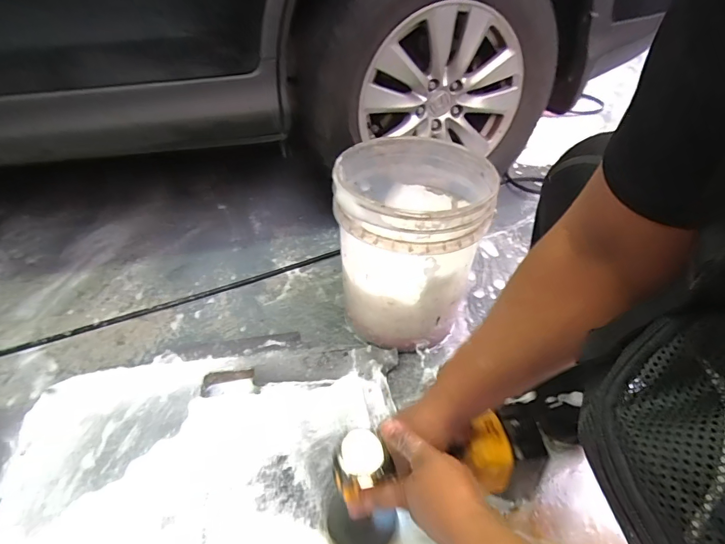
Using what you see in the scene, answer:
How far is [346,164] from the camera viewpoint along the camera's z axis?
798 mm

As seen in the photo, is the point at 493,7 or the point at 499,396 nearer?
the point at 499,396

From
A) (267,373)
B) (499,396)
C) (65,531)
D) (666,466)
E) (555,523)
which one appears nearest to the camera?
(666,466)

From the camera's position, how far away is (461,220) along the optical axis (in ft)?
2.126

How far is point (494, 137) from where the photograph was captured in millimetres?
1187

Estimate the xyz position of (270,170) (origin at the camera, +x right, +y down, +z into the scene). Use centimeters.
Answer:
(-31.2, -34.3, 135.1)

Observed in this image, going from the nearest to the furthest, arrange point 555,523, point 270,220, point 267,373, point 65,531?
point 65,531
point 555,523
point 267,373
point 270,220

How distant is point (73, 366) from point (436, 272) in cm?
75.7

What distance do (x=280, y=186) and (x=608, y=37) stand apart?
3.435 ft

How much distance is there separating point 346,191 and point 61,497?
63.4 centimetres

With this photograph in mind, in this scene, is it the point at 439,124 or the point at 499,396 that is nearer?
the point at 499,396

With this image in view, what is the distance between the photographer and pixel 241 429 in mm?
685

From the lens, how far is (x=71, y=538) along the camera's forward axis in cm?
55.7

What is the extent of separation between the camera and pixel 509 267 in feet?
3.560

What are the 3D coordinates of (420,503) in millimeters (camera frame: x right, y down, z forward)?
(54, 212, 367)

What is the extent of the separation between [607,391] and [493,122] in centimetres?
110.3

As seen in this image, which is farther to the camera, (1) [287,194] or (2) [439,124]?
(1) [287,194]

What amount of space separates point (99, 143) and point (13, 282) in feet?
1.554

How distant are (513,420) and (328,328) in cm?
51.1

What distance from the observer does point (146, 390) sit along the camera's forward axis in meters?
0.731

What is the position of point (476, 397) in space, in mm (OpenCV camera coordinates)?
(117, 128, 410)

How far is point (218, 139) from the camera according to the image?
0.927m

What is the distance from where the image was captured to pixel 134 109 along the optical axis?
2.611 ft
